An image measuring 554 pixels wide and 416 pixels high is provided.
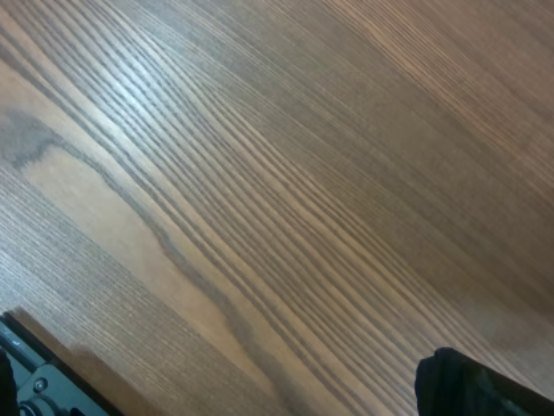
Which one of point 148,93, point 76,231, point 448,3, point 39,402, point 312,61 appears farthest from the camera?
point 448,3

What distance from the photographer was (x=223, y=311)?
331 mm

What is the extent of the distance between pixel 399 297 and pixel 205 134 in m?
0.202

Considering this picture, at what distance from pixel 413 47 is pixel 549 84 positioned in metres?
0.121

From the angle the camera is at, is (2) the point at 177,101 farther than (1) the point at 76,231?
Yes

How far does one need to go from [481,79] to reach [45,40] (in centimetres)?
36.4

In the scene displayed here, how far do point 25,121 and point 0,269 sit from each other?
0.118 meters

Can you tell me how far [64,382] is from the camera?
282mm

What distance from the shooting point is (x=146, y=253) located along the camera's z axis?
0.327 metres

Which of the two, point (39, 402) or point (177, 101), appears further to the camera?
point (177, 101)

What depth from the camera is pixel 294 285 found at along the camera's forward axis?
34.3 centimetres

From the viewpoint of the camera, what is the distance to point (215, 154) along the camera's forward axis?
34.4 cm

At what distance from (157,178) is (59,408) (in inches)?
7.14

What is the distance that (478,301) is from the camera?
366mm

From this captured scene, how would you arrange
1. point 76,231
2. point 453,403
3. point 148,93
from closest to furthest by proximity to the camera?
point 453,403 < point 76,231 < point 148,93

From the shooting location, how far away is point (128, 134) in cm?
33.5

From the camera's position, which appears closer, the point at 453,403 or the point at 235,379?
the point at 453,403

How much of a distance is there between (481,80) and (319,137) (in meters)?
0.149

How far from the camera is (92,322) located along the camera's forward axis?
314mm

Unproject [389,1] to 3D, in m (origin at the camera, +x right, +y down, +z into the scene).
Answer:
(0.094, -0.175, 0.384)

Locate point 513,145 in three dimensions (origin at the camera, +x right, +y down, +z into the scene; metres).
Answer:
(0.195, -0.052, 0.386)

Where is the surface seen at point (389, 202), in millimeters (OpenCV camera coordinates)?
(90, -4, 363)

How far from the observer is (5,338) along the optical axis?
284 mm
